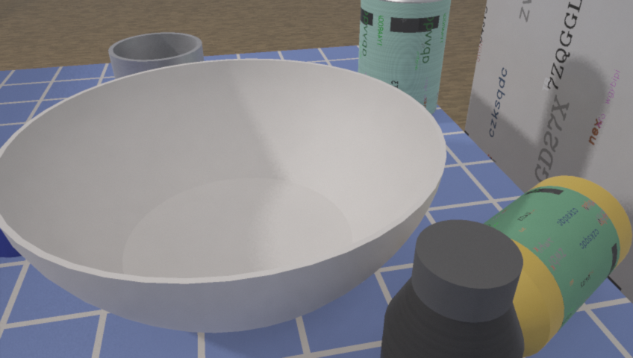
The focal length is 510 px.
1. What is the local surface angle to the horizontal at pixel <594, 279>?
about 78 deg
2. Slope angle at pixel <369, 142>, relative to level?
about 59 deg
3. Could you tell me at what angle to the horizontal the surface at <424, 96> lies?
about 90 deg
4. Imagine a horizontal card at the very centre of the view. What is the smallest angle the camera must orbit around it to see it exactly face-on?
about 57 deg
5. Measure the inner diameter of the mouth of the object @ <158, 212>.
about 22.2 cm
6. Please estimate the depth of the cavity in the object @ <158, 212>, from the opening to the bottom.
about 7.3 cm
